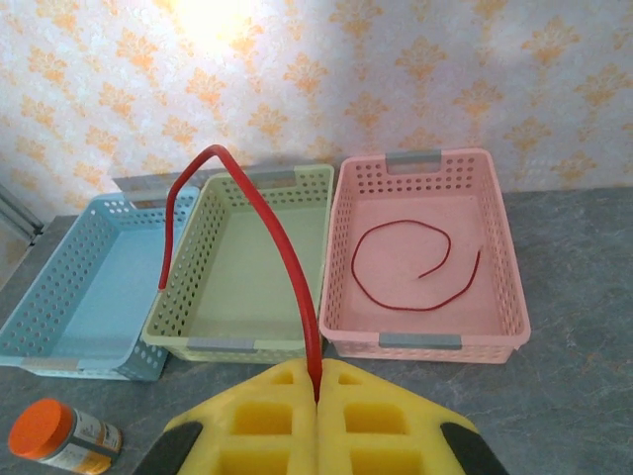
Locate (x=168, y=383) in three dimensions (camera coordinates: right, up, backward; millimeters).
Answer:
(-196, -193, -497)

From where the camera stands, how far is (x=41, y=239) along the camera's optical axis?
74.5 centimetres

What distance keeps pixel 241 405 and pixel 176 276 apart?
487 millimetres

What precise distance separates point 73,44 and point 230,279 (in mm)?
377

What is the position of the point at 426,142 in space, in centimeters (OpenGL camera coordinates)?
(15.2, 13.2, -55.3)

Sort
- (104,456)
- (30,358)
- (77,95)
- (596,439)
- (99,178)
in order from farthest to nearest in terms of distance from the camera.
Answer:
(99,178), (77,95), (30,358), (104,456), (596,439)

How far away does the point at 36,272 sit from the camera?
0.686 meters

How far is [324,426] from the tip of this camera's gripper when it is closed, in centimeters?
3.1

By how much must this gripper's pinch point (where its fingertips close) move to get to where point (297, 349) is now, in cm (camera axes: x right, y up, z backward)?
(-2.5, -8.6, -31.3)

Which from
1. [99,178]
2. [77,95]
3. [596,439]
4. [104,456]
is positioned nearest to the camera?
[596,439]

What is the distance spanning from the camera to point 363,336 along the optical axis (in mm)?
397

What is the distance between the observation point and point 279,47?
18.65 inches

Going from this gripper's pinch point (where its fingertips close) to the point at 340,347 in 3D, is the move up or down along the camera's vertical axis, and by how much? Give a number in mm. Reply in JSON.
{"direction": "down", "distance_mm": 96}

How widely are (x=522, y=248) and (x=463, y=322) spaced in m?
0.144

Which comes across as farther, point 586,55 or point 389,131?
point 389,131

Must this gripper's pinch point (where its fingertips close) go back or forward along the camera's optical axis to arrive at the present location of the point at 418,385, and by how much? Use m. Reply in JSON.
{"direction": "forward", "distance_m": 0.343}

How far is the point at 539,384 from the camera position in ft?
1.348

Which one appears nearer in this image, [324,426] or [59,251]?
[324,426]

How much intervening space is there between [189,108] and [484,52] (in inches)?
15.63

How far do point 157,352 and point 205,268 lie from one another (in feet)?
0.458

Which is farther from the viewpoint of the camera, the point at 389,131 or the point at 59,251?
the point at 59,251

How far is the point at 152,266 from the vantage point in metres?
0.632

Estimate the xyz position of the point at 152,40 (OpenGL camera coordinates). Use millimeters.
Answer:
(-212, 245, -484)

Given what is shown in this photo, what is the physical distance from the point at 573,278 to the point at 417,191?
0.240 meters

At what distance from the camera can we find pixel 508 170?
572 millimetres

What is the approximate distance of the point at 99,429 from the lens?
0.425 meters

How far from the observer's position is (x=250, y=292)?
1.836 feet
